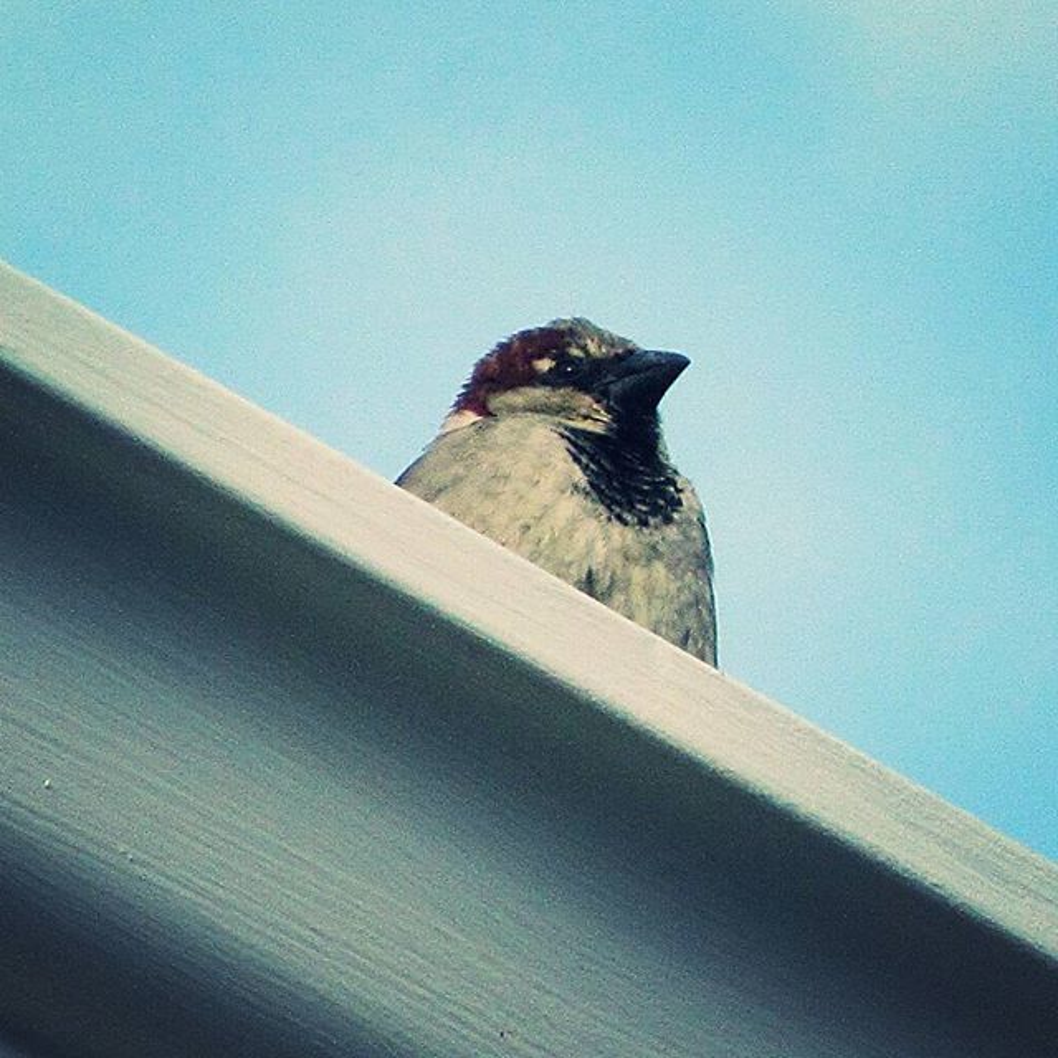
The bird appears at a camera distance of 14.1 in.
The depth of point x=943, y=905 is 8.2 in.
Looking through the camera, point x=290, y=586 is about 8.1 in away.
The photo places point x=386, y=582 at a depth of 8.1 in.
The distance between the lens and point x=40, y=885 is 8.0 in.
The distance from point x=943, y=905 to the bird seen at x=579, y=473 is 6.2 in.
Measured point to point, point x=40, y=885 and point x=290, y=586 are 1.3 in apart.
